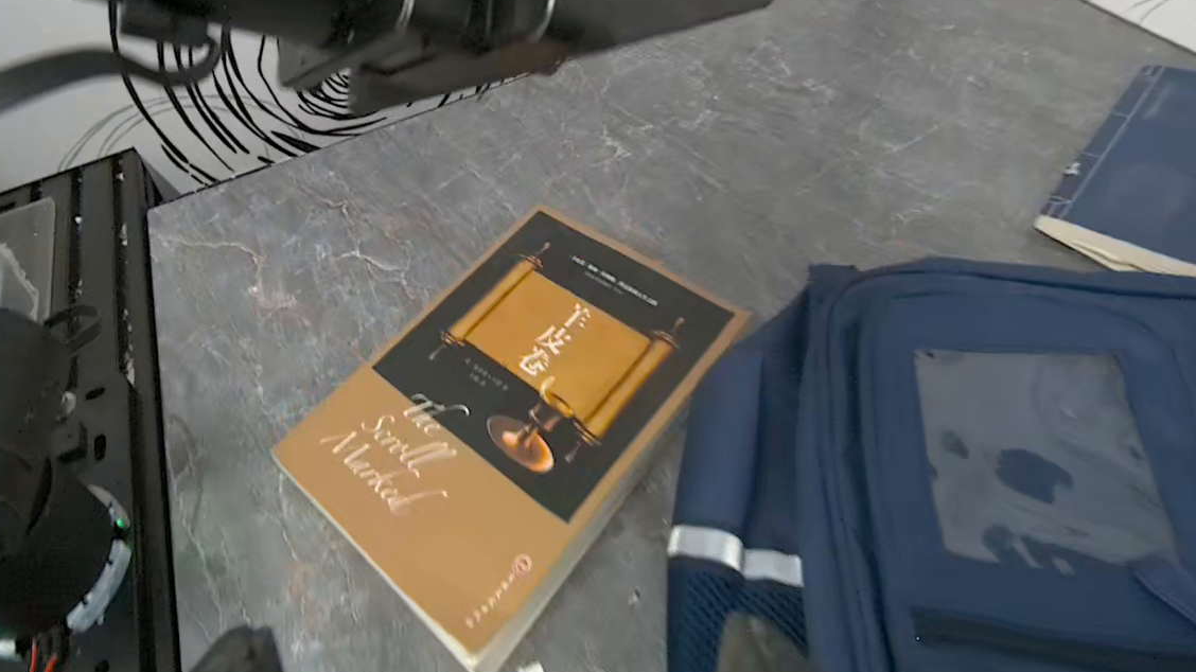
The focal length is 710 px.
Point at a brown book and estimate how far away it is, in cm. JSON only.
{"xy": [471, 456], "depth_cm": 33.2}
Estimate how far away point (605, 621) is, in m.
0.296
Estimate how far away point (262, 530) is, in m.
0.339
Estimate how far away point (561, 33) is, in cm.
12.9
